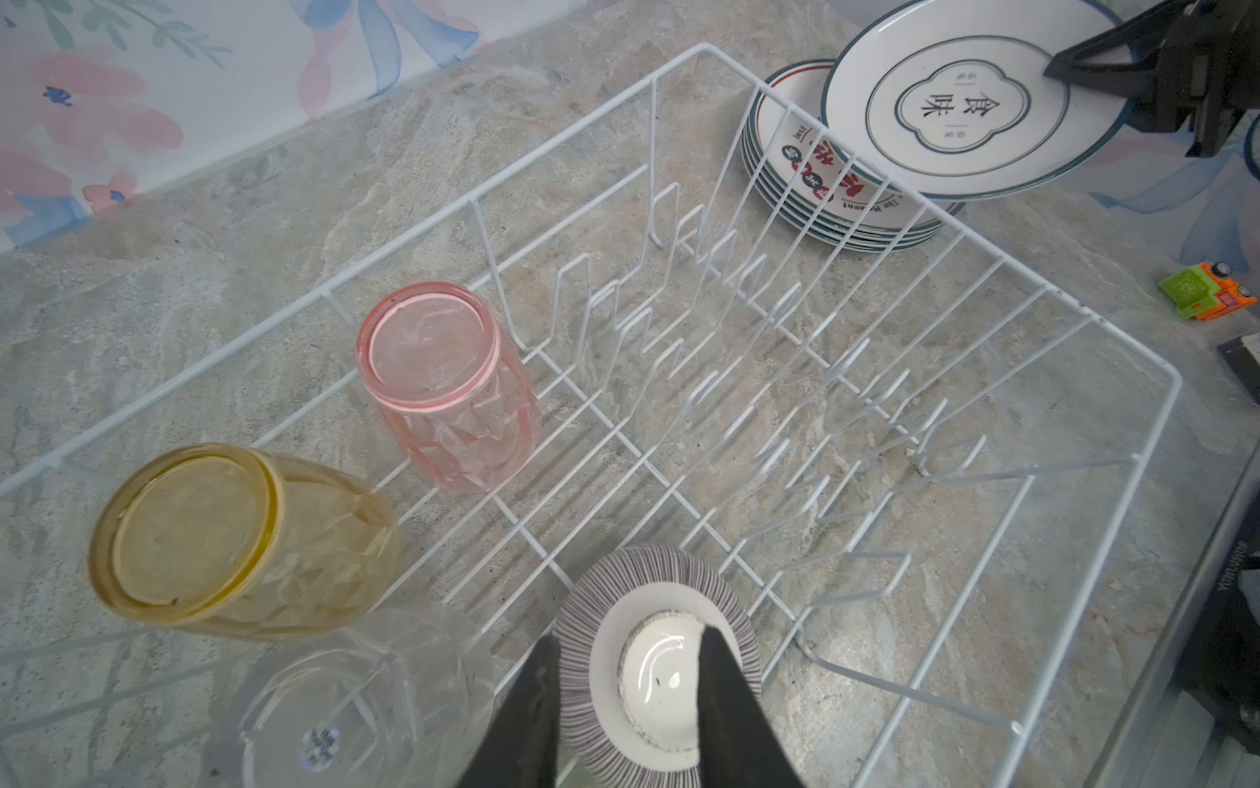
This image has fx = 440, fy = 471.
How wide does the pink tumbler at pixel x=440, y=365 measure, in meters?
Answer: roughly 0.065 meters
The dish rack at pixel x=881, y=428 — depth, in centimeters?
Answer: roughly 33.2 centimeters
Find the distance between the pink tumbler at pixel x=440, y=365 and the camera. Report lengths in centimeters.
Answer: roughly 19.6 centimeters
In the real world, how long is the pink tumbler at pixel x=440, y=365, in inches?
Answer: roughly 4.3 inches
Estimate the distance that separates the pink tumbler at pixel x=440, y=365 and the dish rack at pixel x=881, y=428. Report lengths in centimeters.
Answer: roughly 31.0 centimeters
